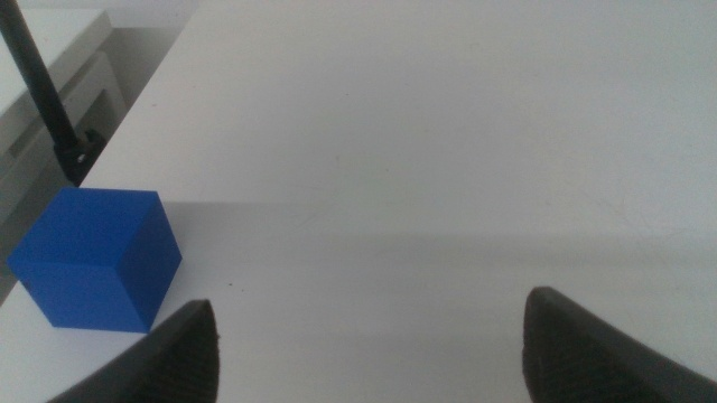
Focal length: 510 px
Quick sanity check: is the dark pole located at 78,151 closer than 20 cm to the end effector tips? no
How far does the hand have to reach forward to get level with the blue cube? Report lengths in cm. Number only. 9.1
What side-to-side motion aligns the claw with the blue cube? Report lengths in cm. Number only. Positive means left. 11.4
